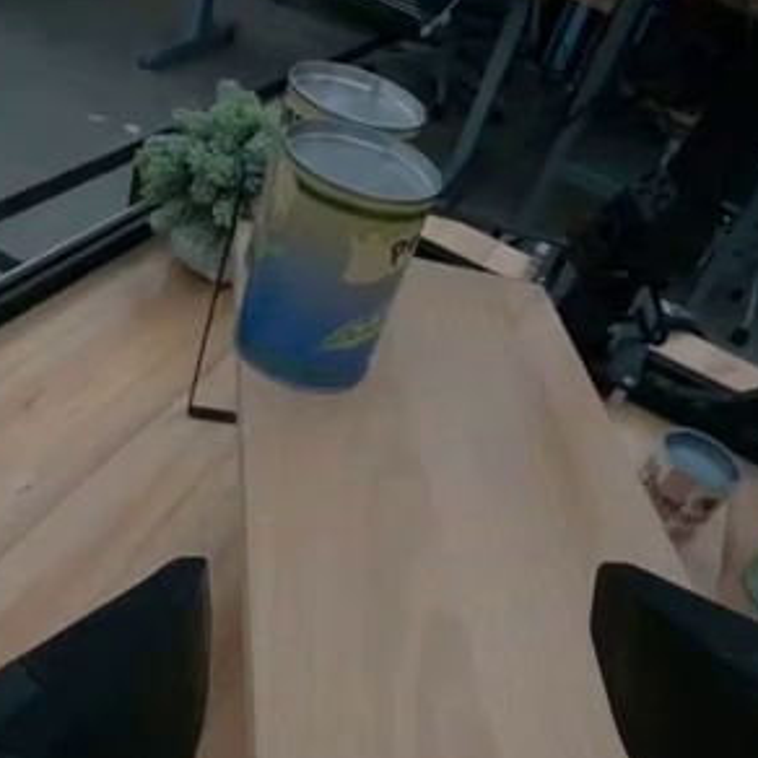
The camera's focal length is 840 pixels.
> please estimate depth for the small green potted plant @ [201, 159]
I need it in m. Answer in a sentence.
From the viewpoint of this photo, the small green potted plant @ [201, 159] is 0.608 meters away.
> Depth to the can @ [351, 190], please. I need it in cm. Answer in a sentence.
The camera sees the can @ [351, 190] at a depth of 32.4 centimeters.
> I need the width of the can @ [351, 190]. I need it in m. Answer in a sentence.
Measured across, the can @ [351, 190] comes to 0.064 meters.
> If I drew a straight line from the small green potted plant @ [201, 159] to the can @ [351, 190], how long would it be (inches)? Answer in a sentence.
The distance of the small green potted plant @ [201, 159] from the can @ [351, 190] is about 12.8 inches.
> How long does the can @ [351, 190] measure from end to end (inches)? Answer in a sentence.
The object referred to as the can @ [351, 190] is roughly 4.5 inches long.
